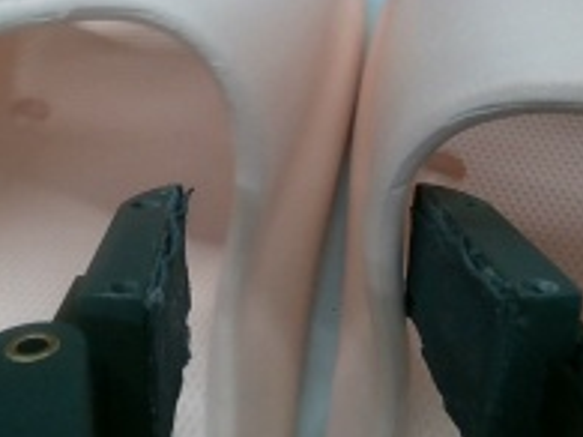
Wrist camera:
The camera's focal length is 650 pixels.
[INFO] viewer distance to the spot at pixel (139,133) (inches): 7.4
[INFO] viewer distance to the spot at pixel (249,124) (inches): 4.2
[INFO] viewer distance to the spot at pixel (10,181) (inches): 7.2
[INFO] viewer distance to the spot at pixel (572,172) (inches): 6.7
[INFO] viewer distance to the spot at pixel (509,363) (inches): 3.0
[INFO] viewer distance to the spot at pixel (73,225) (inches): 7.0
